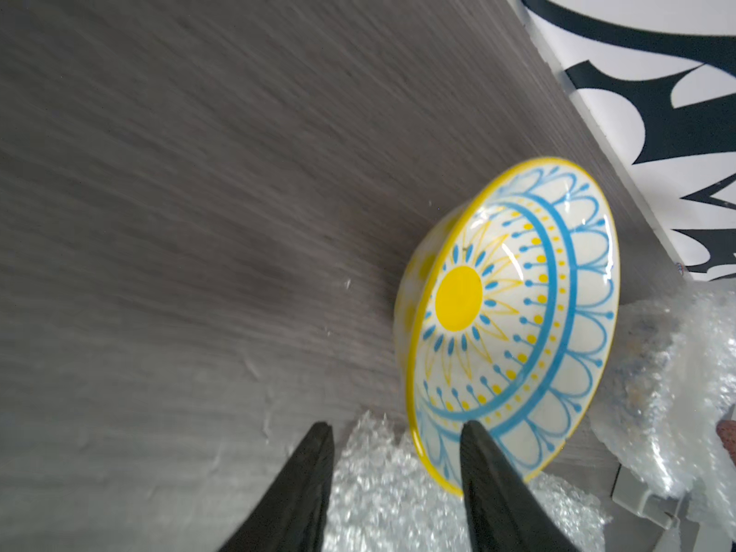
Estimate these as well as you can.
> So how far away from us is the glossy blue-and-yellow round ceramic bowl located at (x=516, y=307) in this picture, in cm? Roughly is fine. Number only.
16
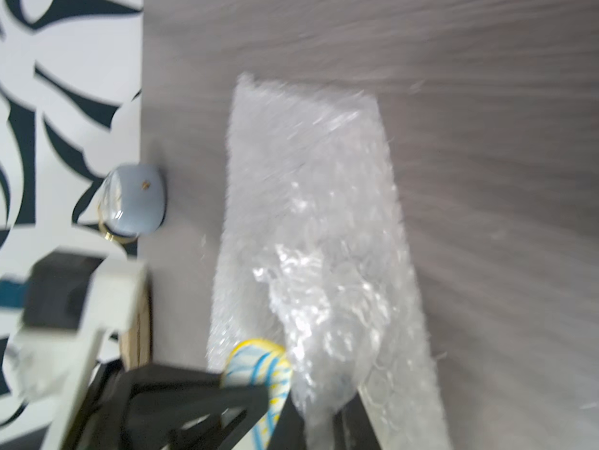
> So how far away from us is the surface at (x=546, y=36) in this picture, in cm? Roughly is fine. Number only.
11
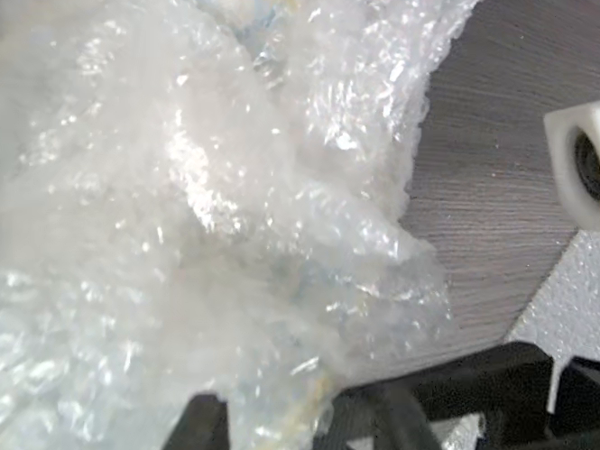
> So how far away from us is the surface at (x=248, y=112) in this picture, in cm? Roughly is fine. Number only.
15
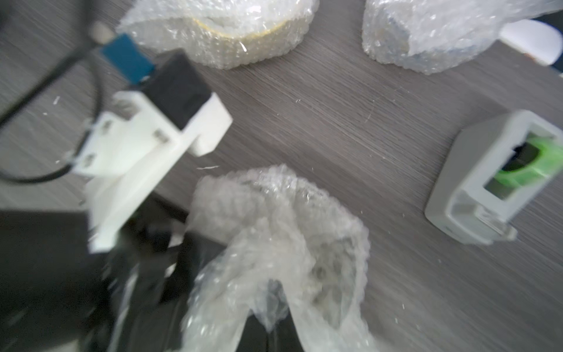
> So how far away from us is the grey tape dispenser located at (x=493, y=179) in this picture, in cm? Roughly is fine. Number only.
18
